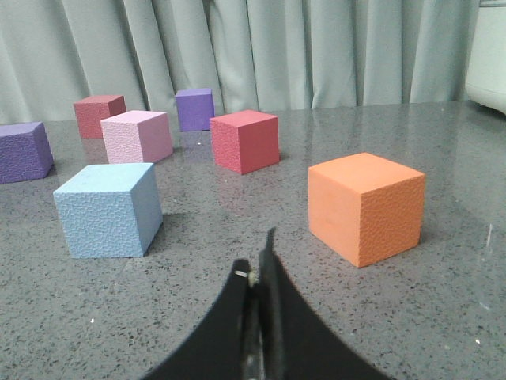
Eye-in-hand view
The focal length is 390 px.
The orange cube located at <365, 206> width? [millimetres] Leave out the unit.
86

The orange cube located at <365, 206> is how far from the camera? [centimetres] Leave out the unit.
26.1

